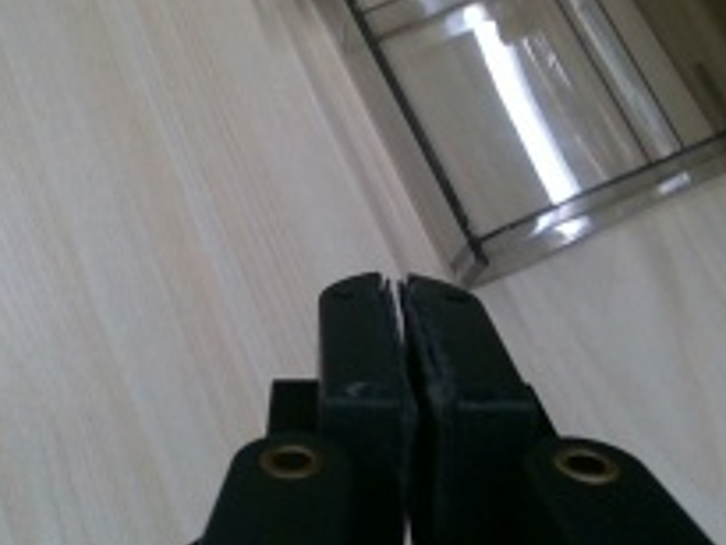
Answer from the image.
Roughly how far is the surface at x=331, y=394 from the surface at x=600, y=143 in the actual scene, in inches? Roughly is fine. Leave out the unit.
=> 7
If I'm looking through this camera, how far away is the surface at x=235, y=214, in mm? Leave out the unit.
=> 213
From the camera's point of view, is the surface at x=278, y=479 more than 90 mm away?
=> no
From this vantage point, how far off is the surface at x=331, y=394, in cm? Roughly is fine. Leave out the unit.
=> 8
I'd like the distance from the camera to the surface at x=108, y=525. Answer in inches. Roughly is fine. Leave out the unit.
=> 7
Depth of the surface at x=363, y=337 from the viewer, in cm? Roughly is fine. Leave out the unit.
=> 9
